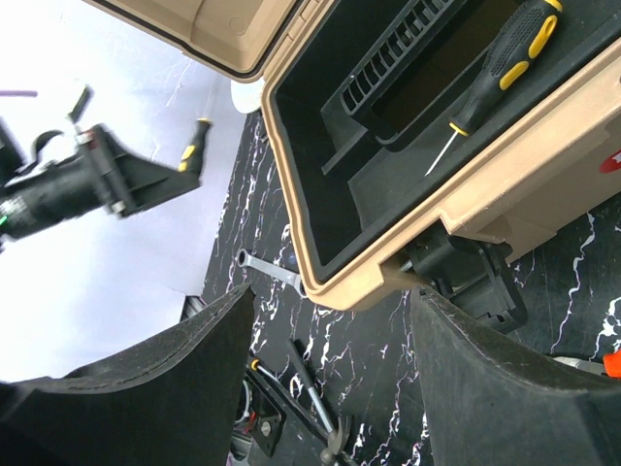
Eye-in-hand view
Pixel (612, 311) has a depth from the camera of 29.0 cm.
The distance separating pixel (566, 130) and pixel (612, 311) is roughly 19.0 cm.
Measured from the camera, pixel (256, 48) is 39.0 cm away.
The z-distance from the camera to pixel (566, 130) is 17.3 cm.
